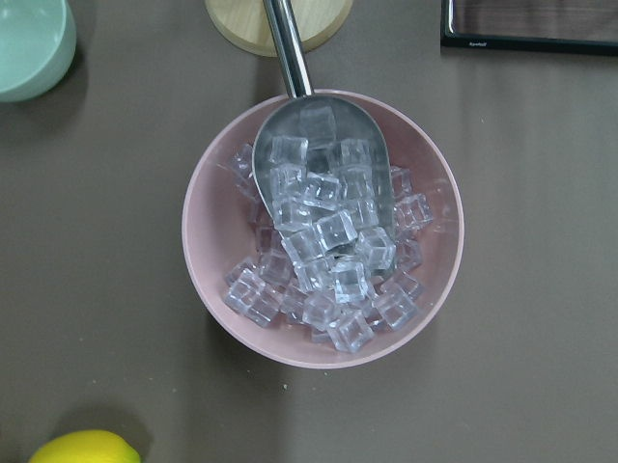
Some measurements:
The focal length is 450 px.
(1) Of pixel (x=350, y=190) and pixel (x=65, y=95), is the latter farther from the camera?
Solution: yes
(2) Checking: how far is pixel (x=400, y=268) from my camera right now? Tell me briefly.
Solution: Pixel (x=400, y=268) appears at a camera distance of 34.1 cm.
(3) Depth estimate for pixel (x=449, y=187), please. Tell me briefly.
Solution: The z-distance from the camera to pixel (x=449, y=187) is 32.3 cm.
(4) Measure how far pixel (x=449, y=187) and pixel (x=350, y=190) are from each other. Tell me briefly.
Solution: The distance from pixel (x=449, y=187) to pixel (x=350, y=190) is 7.2 cm.
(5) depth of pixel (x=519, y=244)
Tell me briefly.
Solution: The z-distance from the camera to pixel (x=519, y=244) is 39.7 cm.
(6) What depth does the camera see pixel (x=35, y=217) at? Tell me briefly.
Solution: Looking through the camera, pixel (x=35, y=217) is about 43.3 cm away.
